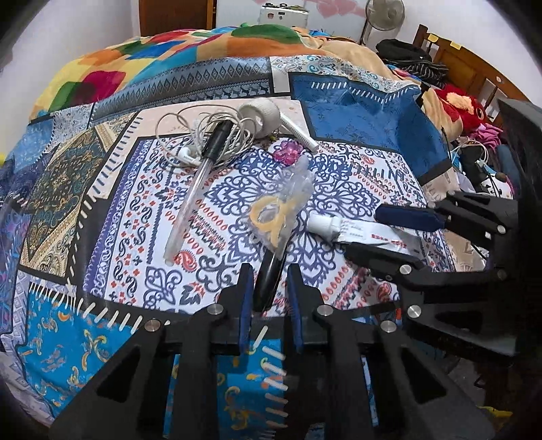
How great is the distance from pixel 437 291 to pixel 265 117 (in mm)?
176

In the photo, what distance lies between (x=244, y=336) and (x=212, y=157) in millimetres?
126

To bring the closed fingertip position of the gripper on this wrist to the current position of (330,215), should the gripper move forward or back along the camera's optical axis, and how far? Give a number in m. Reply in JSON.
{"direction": "forward", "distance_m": 0.022}

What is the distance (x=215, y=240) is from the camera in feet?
0.433

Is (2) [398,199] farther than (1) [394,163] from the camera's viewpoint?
No

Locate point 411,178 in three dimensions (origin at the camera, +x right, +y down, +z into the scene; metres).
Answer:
(0.158, -0.045, 0.193)

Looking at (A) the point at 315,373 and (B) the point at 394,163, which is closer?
(A) the point at 315,373

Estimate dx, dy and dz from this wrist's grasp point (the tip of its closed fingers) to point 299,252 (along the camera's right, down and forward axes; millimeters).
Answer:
(19, -13, 4)

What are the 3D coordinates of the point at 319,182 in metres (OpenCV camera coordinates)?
(0.040, -0.030, 0.167)

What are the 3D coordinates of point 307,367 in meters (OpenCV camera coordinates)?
(0.021, 0.087, 0.097)

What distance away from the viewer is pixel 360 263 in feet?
0.405

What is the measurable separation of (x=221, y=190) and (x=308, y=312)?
0.110 m

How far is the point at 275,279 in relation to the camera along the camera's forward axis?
0.117 metres

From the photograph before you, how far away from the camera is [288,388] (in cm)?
8.9

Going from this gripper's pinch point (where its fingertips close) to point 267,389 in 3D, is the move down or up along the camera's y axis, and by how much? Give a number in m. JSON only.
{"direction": "down", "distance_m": 0.062}

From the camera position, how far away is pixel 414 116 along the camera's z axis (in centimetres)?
23.0

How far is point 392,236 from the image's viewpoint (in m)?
0.146

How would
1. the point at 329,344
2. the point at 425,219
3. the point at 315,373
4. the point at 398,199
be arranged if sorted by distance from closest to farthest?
the point at 329,344, the point at 315,373, the point at 425,219, the point at 398,199

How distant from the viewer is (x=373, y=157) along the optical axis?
199 millimetres

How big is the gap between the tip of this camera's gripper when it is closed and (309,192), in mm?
60

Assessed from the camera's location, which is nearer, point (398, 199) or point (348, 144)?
point (398, 199)

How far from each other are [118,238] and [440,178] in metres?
0.337

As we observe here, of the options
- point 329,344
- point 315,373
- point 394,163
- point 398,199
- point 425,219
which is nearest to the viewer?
point 329,344

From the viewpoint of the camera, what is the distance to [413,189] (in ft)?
0.601

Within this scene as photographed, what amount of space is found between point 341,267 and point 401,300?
52mm

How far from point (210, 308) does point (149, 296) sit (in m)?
0.060

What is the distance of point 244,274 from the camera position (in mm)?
108
